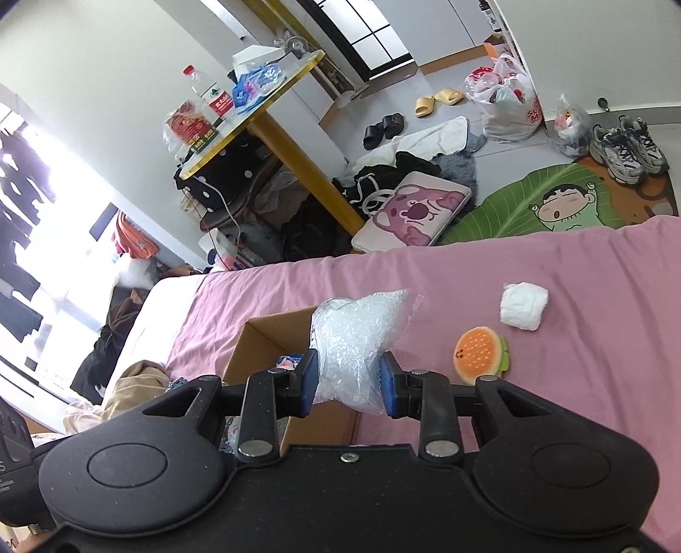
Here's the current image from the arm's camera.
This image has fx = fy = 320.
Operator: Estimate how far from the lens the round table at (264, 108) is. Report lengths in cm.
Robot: 56.6 centimetres
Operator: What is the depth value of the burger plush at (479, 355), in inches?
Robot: 9.9 inches
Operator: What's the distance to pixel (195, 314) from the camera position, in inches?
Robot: 28.4 inches
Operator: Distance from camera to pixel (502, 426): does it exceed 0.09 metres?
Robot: no
